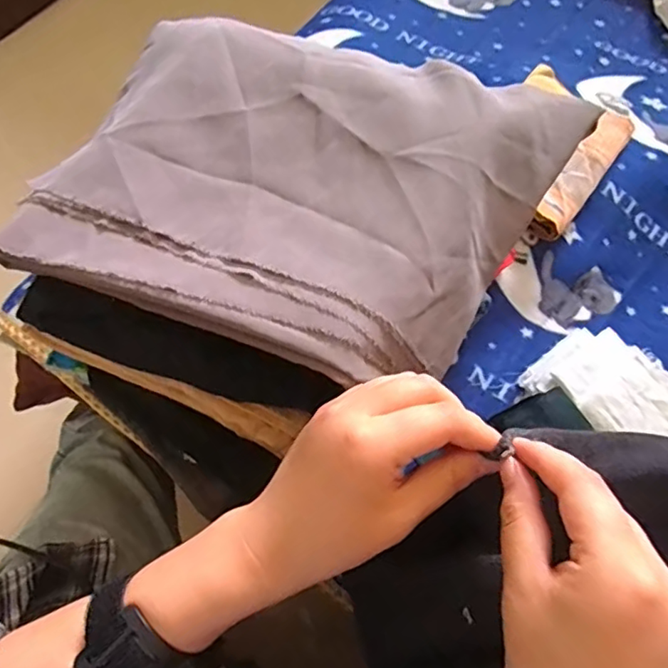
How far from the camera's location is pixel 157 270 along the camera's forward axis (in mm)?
340

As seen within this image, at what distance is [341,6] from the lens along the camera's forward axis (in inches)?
31.47

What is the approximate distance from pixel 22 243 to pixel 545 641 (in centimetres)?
35.7

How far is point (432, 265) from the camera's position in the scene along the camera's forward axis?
32.7cm

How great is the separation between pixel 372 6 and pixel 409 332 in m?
0.675

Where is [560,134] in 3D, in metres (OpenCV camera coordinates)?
(0.145, -0.128, 0.374)

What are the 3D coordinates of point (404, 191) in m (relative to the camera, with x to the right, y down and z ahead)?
(0.042, -0.085, 0.346)

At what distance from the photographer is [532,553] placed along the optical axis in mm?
223

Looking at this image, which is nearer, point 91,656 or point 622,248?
point 91,656

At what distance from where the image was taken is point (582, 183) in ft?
1.992

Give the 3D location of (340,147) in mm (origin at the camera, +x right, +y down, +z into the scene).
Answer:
(4, -122, 376)

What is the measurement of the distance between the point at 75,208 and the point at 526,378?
427 mm

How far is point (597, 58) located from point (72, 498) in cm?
84.1

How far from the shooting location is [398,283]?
31.8cm

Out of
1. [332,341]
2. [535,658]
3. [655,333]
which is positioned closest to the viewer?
[535,658]

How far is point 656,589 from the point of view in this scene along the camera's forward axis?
192mm

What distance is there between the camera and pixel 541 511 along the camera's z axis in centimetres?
23.1

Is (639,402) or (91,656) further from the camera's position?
(639,402)

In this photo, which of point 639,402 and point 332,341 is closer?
point 332,341

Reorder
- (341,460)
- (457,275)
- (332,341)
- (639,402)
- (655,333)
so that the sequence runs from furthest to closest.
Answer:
(655,333), (639,402), (457,275), (332,341), (341,460)

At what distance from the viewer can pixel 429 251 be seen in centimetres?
32.8

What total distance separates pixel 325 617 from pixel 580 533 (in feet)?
1.405

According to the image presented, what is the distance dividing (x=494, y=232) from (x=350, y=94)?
0.136m
